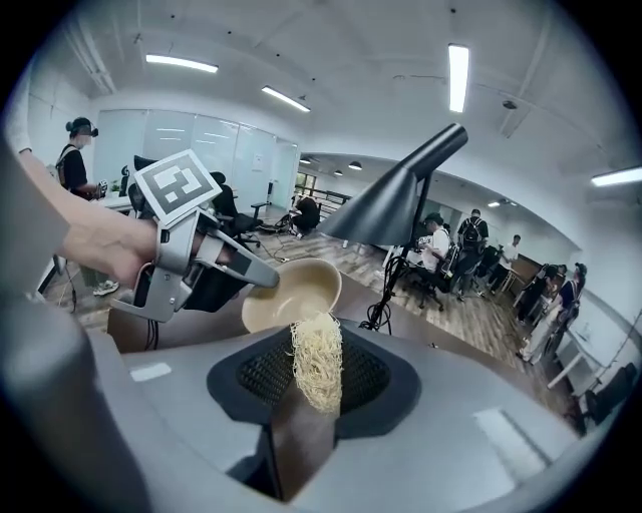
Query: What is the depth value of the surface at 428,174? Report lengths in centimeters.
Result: 20.1 cm
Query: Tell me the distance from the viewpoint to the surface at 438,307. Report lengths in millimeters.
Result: 1764 mm
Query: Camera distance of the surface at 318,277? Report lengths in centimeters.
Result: 19.8 cm
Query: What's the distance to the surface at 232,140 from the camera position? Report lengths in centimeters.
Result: 288.7 cm
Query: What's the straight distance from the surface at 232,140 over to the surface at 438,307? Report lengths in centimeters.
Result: 525.6 cm
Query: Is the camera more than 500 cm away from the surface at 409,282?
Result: no
